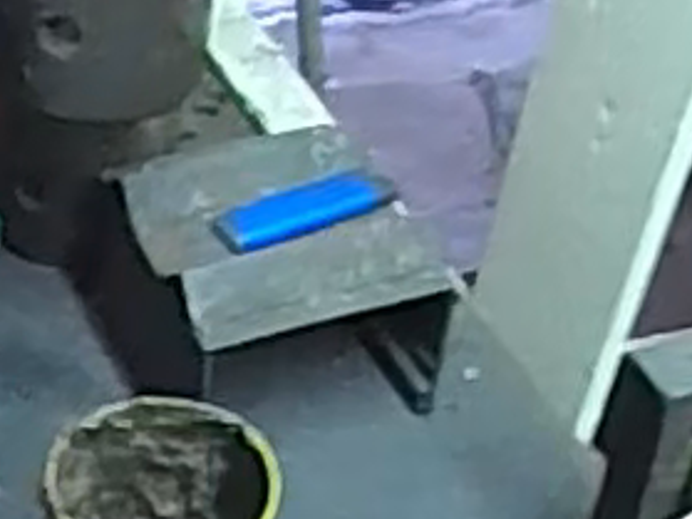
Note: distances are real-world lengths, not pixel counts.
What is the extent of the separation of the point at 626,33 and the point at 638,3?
0.073ft

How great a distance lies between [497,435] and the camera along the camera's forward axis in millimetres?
733

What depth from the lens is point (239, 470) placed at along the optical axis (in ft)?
1.88

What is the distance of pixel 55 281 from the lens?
2.533ft

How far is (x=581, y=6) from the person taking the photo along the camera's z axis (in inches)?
35.60

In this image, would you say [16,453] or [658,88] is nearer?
[16,453]

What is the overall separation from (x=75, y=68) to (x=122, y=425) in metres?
0.13

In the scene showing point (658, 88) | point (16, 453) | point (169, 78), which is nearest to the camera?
point (169, 78)

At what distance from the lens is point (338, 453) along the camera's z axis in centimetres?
72.1

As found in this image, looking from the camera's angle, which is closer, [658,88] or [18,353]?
[18,353]

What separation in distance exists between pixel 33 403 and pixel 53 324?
0.06 metres

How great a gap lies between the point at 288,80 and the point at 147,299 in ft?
0.68

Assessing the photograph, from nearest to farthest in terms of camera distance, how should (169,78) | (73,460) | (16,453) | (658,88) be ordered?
1. (73,460)
2. (169,78)
3. (16,453)
4. (658,88)

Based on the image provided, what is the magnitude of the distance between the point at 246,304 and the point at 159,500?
0.10 metres

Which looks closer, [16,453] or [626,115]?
[16,453]

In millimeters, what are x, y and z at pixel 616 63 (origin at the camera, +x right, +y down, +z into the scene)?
(141, -103, 876)

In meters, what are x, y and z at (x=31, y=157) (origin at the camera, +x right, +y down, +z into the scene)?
(-0.141, -0.045, 0.727)

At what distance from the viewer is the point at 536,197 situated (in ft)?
3.06

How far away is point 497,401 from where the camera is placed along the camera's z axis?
745 millimetres

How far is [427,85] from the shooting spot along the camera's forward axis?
2619 mm

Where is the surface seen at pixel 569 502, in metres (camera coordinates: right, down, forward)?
(0.093, 0.102, 0.697)

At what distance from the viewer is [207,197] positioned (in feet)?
2.28

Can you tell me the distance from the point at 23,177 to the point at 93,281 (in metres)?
0.06
